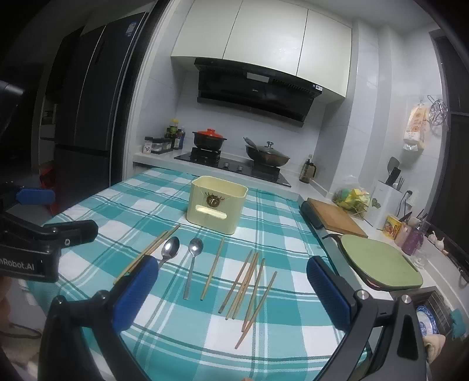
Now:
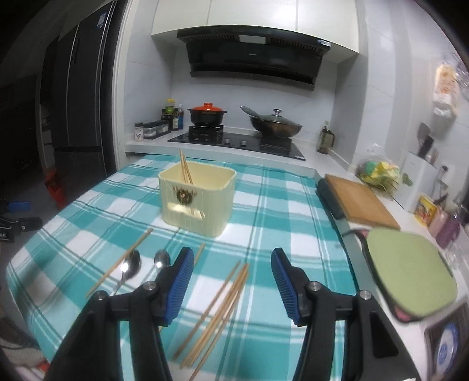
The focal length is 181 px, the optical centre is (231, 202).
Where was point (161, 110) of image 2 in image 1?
[166, 128]
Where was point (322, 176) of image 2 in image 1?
[305, 199]
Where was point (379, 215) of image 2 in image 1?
[351, 227]
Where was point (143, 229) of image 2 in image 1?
[171, 224]
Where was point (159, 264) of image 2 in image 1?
[194, 248]
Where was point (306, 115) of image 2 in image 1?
[293, 148]
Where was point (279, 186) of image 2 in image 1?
[270, 205]
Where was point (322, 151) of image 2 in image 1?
[304, 180]
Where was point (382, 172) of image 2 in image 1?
[355, 197]
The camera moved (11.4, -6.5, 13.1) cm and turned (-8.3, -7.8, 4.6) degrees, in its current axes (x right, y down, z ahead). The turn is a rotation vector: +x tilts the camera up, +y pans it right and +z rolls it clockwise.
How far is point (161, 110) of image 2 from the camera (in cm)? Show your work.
In image 1: (166, 128)
Lens distortion: too large to triangulate
Estimated depth ≈ 113.9 cm
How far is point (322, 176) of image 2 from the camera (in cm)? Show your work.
In image 1: (305, 199)
Lens distortion: too large to triangulate
Estimated depth ≈ 68.6 cm
